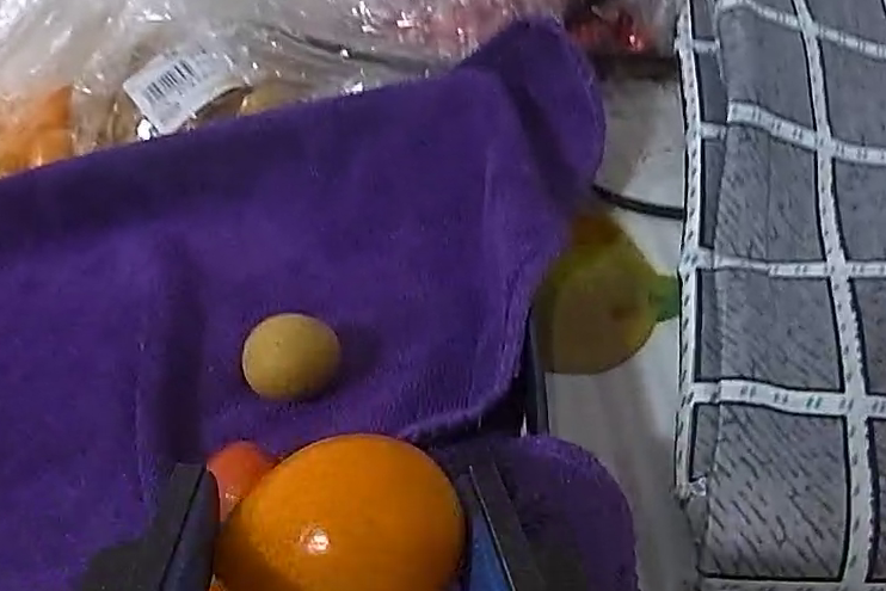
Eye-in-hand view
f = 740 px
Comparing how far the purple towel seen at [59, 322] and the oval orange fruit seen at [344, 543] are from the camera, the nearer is the oval orange fruit.
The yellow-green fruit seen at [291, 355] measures 26 mm across.
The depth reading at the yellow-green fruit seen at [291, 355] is 187 mm.
